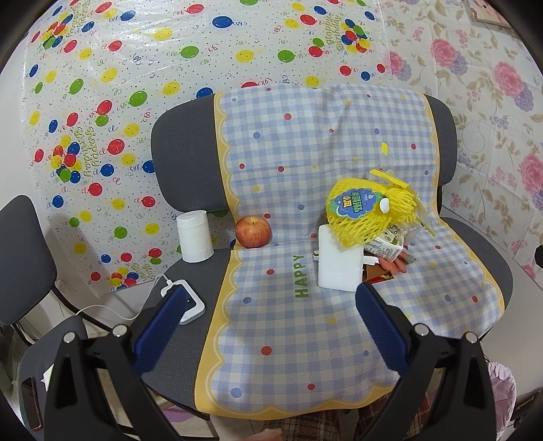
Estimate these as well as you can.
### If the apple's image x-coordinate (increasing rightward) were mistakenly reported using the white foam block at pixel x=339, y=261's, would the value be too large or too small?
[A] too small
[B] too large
B

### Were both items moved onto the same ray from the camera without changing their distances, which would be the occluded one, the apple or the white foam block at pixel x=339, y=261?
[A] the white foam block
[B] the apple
B

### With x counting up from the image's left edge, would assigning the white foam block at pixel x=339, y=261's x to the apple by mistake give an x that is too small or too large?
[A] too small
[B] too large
B

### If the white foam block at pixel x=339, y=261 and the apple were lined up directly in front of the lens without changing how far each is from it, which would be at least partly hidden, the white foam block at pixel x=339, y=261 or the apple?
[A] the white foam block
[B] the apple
B

